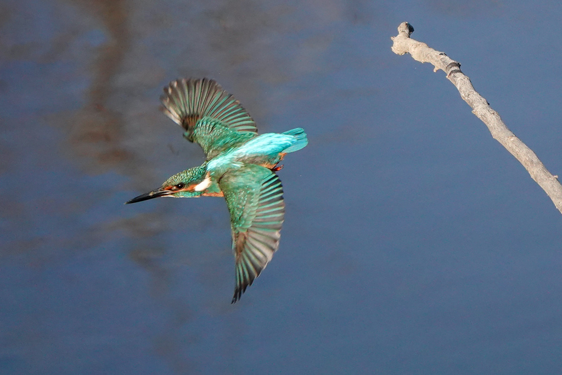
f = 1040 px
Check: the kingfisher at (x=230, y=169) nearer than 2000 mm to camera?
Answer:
yep
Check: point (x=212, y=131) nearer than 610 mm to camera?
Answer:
nope
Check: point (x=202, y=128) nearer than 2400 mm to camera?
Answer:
yep
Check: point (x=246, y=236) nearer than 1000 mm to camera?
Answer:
yep
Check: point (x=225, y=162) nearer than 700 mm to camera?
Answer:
nope
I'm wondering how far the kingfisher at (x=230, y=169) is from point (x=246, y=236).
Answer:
6.0 cm
